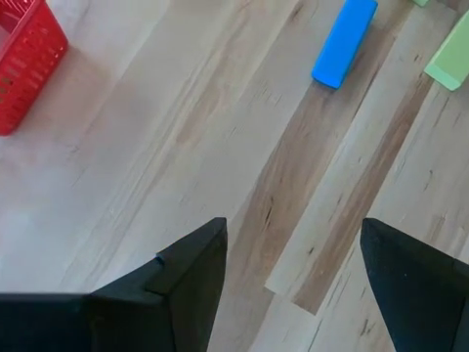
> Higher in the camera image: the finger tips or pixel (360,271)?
the finger tips
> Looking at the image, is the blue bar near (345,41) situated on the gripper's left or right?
right
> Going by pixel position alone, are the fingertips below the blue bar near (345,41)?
yes
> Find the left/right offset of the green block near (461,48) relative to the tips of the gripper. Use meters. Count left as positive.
-0.143
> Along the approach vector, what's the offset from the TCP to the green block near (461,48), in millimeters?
178
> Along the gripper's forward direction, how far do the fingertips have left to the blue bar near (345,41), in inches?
6.9
